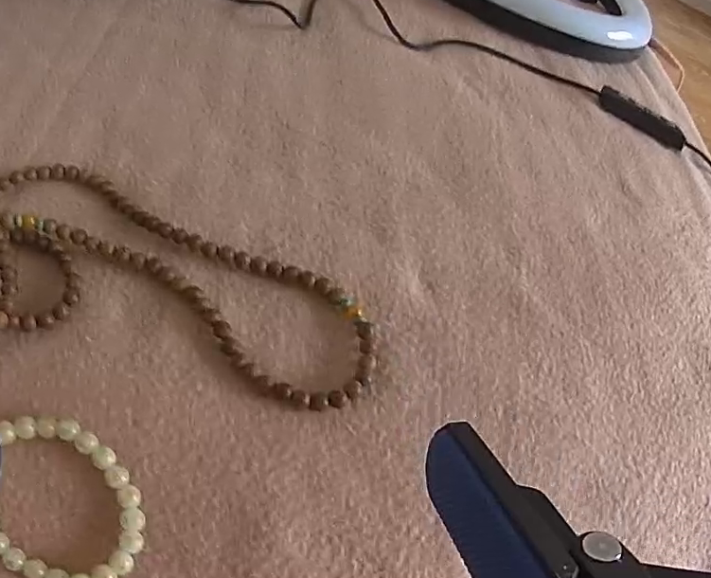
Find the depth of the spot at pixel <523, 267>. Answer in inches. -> ~10.1 in
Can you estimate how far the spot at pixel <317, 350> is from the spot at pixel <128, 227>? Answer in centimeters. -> ~9.0 cm
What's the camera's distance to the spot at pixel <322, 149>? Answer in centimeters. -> ~26.8 cm
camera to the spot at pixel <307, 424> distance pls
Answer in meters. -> ~0.196 m
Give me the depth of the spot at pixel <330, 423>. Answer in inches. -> ~7.8 in
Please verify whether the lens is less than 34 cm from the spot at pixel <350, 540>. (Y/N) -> Y
